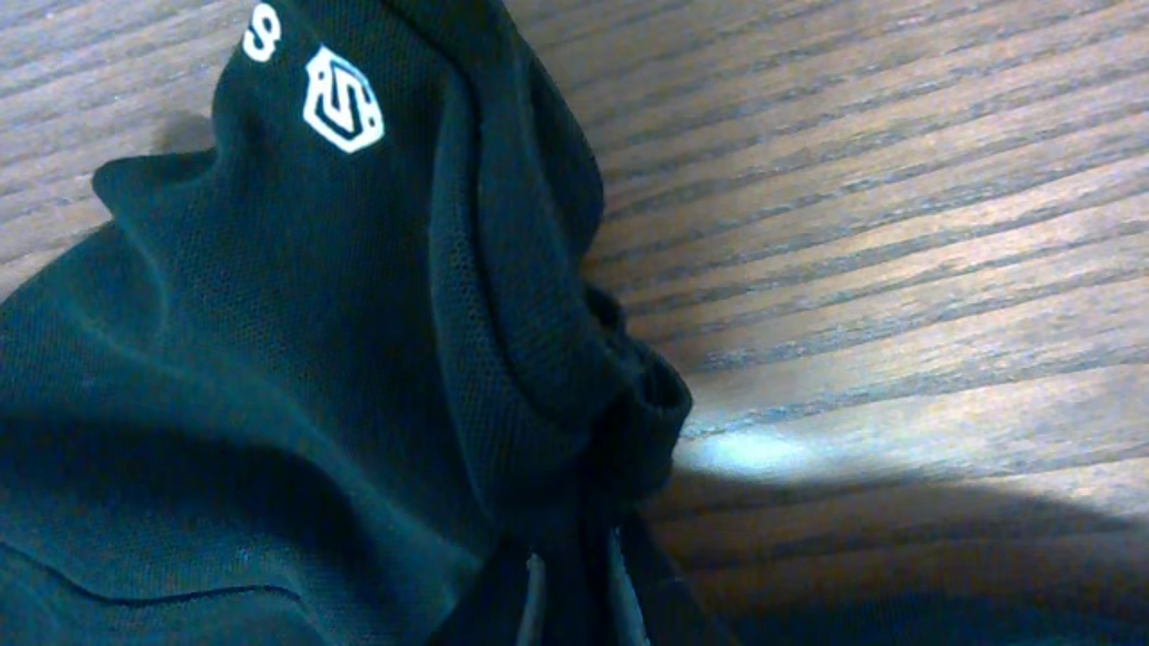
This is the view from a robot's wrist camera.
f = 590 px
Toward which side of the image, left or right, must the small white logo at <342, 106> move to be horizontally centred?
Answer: right
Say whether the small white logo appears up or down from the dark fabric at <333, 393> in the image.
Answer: up
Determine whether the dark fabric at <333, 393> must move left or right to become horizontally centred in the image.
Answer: right
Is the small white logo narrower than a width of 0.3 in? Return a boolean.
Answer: False
